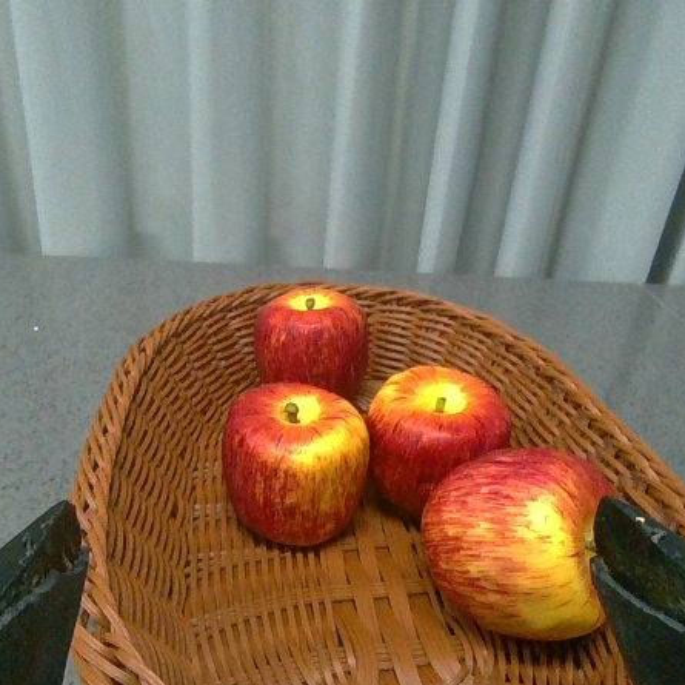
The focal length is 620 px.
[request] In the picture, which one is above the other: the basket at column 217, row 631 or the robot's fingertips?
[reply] the robot's fingertips
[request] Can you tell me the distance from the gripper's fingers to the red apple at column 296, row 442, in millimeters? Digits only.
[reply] 161
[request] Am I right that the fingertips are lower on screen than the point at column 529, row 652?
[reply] no
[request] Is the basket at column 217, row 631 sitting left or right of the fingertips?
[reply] left
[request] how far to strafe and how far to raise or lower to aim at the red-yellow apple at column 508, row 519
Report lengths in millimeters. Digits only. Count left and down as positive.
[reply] (-76, +82)
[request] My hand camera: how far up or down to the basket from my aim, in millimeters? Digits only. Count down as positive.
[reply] +143
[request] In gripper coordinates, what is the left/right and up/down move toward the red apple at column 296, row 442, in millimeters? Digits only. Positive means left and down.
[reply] (-2, +85)
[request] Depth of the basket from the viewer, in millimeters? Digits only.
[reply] 248
